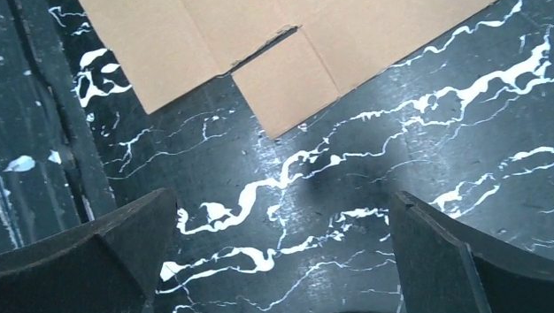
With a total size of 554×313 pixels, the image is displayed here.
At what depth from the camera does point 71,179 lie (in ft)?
1.067

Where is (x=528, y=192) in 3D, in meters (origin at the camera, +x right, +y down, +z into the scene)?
(0.163, 0.023, 0.238)

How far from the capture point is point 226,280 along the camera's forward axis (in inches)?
11.49

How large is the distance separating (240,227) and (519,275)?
237 mm

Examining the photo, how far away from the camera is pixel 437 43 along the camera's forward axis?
247 mm

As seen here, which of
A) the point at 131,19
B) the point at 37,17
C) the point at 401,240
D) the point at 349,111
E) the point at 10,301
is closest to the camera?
the point at 10,301

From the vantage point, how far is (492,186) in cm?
24.3

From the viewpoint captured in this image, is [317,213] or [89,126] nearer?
[317,213]

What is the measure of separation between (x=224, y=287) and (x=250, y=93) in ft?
0.482

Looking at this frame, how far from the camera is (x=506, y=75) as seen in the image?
23.8 centimetres

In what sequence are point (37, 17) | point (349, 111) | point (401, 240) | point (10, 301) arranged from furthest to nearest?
point (37, 17) > point (349, 111) > point (401, 240) > point (10, 301)

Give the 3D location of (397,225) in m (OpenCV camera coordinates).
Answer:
(0.043, 0.025, 0.135)

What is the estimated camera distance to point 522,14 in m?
0.234

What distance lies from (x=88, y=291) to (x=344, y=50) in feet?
0.714

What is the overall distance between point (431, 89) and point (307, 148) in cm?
9.3

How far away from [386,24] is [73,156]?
0.266 meters

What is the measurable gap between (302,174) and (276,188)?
2.2 cm

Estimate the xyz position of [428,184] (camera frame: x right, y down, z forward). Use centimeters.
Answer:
(10.3, 1.9, 25.3)

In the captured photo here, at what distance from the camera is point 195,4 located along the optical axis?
0.931 feet

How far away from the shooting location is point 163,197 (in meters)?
0.142

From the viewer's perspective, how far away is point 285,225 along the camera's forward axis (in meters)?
0.278

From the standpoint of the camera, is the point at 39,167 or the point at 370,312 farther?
the point at 39,167

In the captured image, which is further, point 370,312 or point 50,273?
point 370,312
